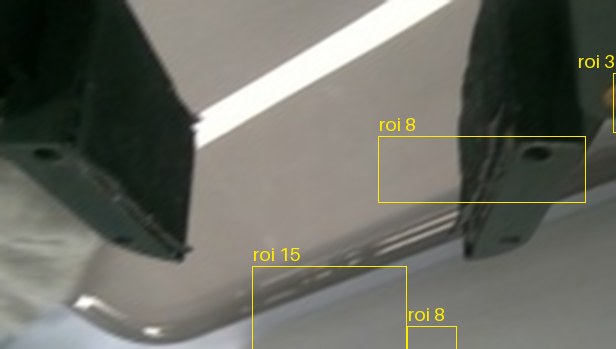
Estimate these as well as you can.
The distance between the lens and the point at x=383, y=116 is 19.9 centimetres.
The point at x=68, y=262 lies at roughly 26.2 centimetres from the camera.
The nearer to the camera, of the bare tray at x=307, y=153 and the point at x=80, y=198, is the point at x=80, y=198.
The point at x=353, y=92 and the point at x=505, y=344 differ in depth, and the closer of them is the point at x=505, y=344.
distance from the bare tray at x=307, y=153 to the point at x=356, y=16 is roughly 4.8 centimetres
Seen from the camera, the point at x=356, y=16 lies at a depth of 18.3 centimetres.
